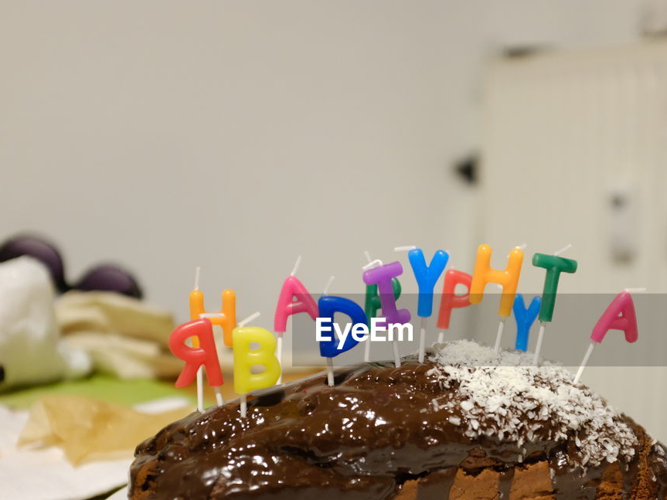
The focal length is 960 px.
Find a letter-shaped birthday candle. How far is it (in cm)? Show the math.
Pixel: (426, 287)
Opposite edges: (421, 362), (423, 250)
Apparent size = sqrt((423 - 421)^2 + (362 - 250)^2) = 112 px
Real size ≈ 5.4 cm
Distance = focal length * real size / apparent size = 960 * 5.4 / 112 = 46.3 cm
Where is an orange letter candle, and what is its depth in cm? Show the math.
Pixel: (496, 278)
Opposite edges: (491, 247), (500, 314)
Apparent size = sqrt((500 - 491)^2 + (314 - 247)^2) = 68 px
Real size ≈ 3.4 cm
Distance = focal length * real size / apparent size = 960 * 3.4 / 68 = 48.0 cm
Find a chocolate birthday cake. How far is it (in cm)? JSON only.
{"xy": [393, 475], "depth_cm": 43.7}
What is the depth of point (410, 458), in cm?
43.7
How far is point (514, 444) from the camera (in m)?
0.45
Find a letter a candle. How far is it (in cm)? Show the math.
Pixel: (290, 307)
Opposite edges: (277, 382), (302, 257)
Apparent size = sqrt((302 - 277)^2 + (382 - 257)^2) = 127 px
Real size ≈ 6.0 cm
Distance = focal length * real size / apparent size = 960 * 6.0 / 127 = 45.4 cm
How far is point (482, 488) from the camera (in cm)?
45.1
